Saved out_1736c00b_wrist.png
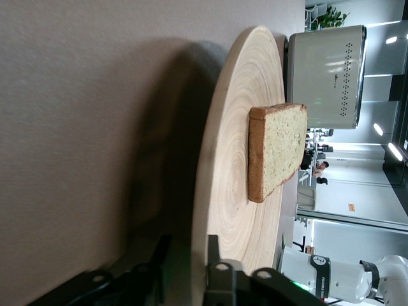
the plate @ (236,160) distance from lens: 9.3 in
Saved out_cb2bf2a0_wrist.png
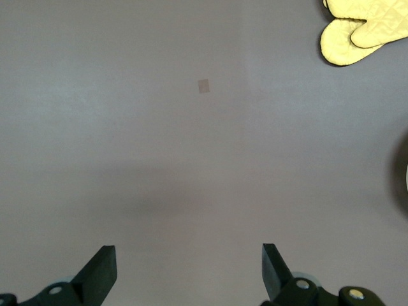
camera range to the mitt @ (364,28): 19.9 in
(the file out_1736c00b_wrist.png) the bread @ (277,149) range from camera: 11.4 in
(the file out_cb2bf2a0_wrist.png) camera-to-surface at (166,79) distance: 22.7 in
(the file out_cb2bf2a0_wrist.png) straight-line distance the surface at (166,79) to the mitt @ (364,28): 17.0 in
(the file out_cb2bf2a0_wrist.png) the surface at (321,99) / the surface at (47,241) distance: 30.7 in
